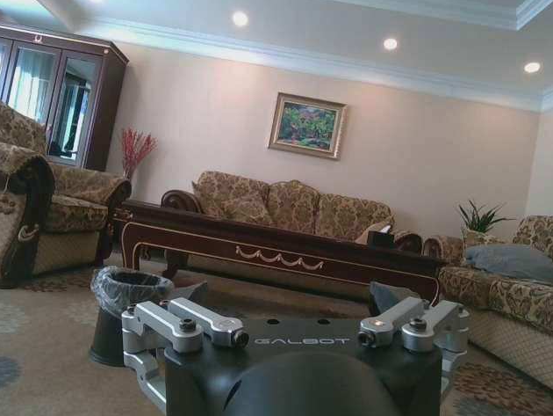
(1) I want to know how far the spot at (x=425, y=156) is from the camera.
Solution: The spot at (x=425, y=156) sits about 388.9 cm away.
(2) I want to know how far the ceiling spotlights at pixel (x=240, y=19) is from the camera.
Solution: The ceiling spotlights at pixel (x=240, y=19) sits about 353.1 cm away.
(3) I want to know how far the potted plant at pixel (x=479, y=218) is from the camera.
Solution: The potted plant at pixel (x=479, y=218) sits about 383.5 cm away.
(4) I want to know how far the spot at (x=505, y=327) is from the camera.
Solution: The spot at (x=505, y=327) sits about 181.3 cm away.
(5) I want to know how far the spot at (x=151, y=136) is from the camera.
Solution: The spot at (x=151, y=136) sits about 391.6 cm away.
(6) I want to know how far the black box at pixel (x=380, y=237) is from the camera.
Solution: The black box at pixel (x=380, y=237) sits about 195.9 cm away.
